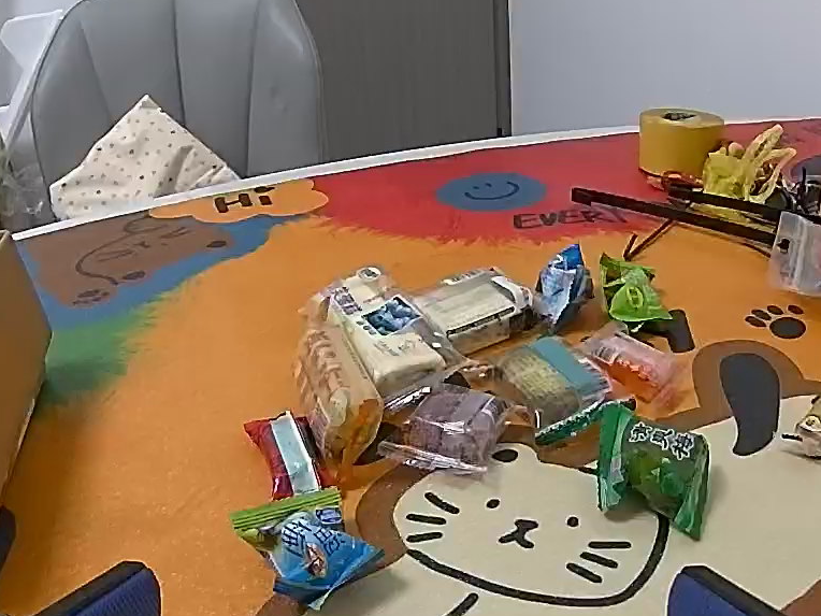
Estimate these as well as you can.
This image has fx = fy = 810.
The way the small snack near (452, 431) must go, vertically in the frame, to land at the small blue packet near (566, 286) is up.
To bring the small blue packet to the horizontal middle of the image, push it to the left.
